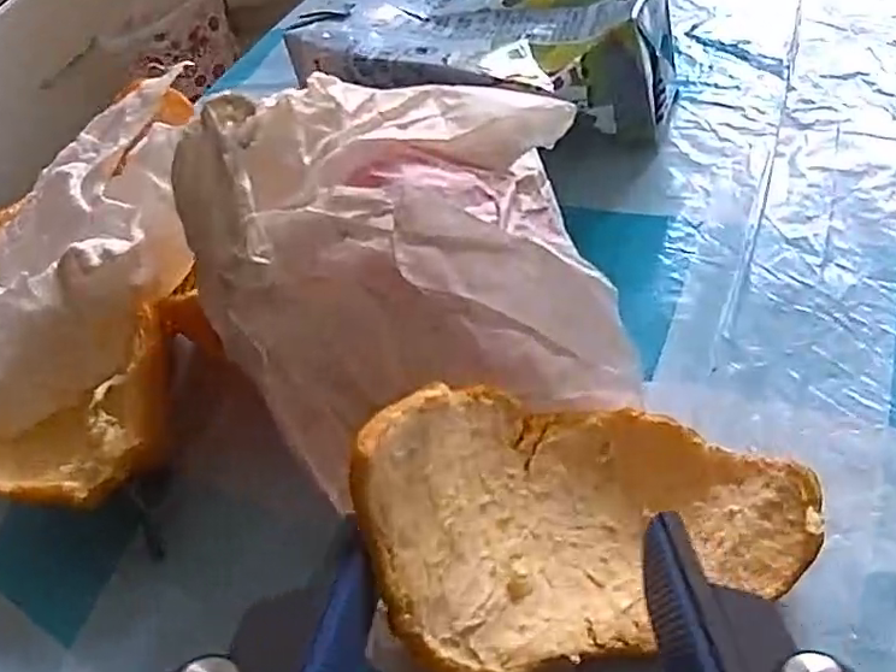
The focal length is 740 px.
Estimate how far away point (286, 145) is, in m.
0.14
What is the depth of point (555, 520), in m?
0.14
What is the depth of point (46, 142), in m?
1.09
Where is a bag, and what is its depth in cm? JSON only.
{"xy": [381, 246], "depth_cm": 13.8}
